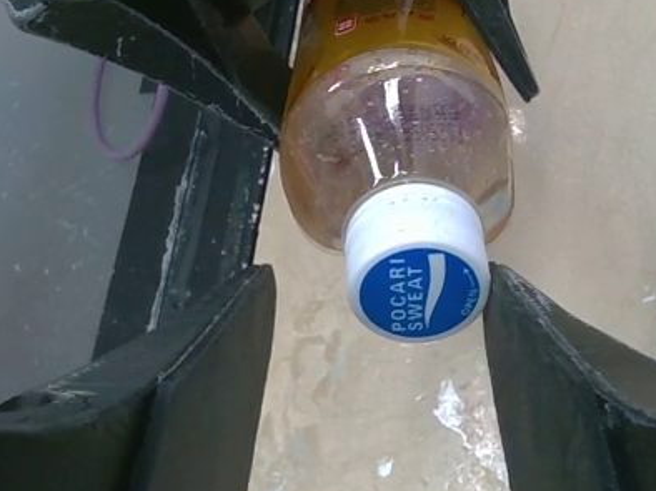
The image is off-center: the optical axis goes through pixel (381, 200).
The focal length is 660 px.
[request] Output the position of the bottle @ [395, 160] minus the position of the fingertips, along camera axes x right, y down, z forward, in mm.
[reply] (5, -27, -1)
